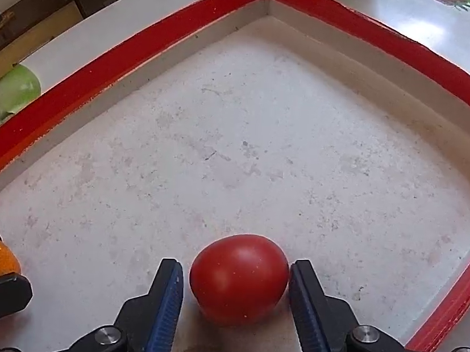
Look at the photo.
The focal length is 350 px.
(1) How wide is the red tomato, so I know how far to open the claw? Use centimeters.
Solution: 3.3 cm
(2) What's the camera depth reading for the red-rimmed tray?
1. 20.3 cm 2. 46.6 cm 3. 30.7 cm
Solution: 1
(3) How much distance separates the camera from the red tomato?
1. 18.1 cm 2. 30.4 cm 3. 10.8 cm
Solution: 3
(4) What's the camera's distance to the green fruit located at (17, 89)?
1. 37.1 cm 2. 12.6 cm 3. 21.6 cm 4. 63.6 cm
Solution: 3
